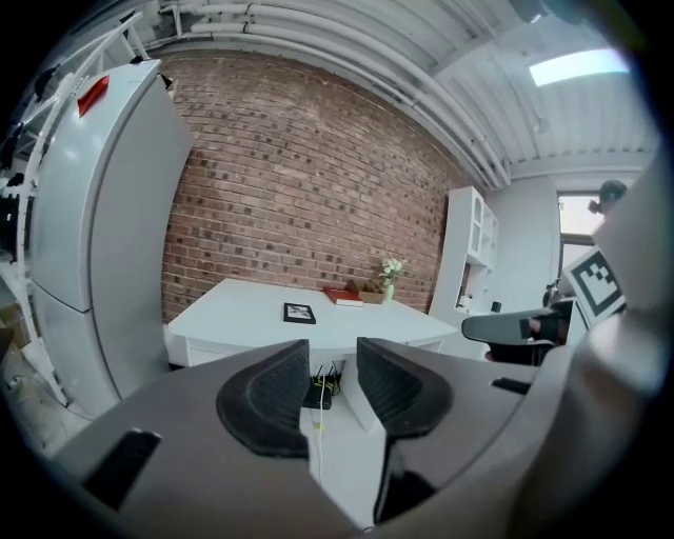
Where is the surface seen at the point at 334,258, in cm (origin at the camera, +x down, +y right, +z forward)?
(-5.3, -0.8, 103.4)

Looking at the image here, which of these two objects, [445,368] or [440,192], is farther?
[440,192]

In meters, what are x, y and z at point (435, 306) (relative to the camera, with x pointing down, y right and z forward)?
(0.389, 0.960, 1.356)

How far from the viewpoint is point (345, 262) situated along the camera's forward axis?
3.508 ft

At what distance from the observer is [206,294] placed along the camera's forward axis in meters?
0.51

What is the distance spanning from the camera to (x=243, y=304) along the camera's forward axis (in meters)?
0.54

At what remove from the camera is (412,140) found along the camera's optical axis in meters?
1.18

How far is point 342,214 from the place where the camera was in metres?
1.02

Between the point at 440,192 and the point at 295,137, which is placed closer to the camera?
the point at 295,137

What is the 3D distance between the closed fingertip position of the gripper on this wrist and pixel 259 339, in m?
0.35

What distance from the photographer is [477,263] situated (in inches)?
58.67

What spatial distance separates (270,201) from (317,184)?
0.31 metres

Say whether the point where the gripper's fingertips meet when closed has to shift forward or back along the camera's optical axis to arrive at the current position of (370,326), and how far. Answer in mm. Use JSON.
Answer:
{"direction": "forward", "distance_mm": 491}

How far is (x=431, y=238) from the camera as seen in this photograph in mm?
1386

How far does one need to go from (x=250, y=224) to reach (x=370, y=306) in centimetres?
83.1

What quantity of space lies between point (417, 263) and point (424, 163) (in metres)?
0.99

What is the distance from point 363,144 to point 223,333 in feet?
4.47

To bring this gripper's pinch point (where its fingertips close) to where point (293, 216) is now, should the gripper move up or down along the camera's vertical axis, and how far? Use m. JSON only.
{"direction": "up", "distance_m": 0.352}

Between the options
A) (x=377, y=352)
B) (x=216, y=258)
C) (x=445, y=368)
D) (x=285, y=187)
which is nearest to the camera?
(x=445, y=368)

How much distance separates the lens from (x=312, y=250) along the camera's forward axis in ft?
3.19

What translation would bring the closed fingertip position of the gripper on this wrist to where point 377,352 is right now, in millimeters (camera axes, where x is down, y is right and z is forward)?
(-6, 15, -30)

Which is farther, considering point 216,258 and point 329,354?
point 216,258

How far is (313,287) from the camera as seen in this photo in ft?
3.29

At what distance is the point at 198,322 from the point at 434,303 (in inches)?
66.90

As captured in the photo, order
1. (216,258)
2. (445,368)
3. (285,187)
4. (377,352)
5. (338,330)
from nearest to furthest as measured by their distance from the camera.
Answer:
(445,368) < (377,352) < (338,330) < (216,258) < (285,187)

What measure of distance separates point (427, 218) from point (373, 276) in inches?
31.26

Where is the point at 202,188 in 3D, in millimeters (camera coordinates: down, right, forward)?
(-435, -742, 682)
